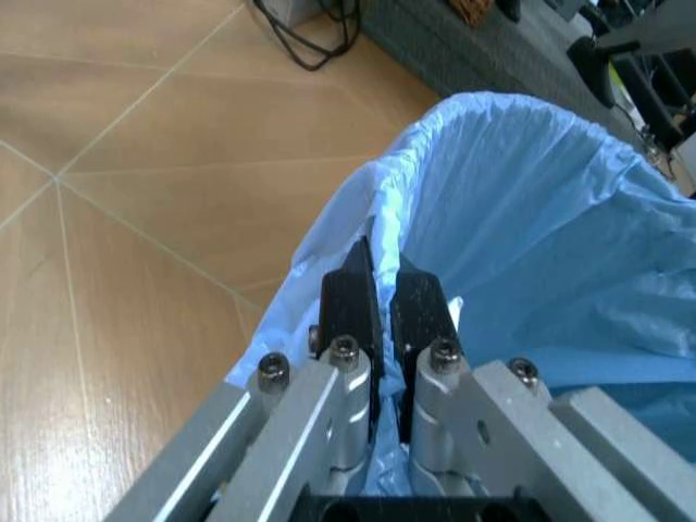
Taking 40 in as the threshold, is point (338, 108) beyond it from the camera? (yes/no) No
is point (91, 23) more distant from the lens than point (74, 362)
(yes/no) Yes
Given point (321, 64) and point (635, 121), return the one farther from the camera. Point (635, 121)
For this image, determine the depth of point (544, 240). 8.7 in
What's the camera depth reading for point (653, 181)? 7.5 in
